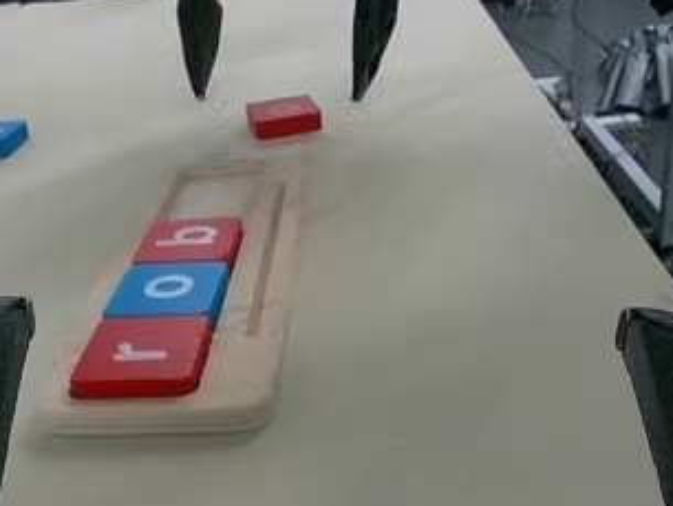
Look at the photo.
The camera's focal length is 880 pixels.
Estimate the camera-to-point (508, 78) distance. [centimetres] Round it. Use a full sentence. The camera is separated from point (508, 78) by 48 cm.
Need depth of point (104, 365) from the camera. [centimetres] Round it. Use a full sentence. Along the camera's viewing axis, point (104, 365) is 24 cm out.
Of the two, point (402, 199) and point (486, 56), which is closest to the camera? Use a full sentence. Looking at point (402, 199) and point (486, 56), the camera sits closer to point (402, 199).
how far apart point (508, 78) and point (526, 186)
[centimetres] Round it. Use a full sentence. distance from point (508, 78) to point (526, 186) is roughly 14 cm
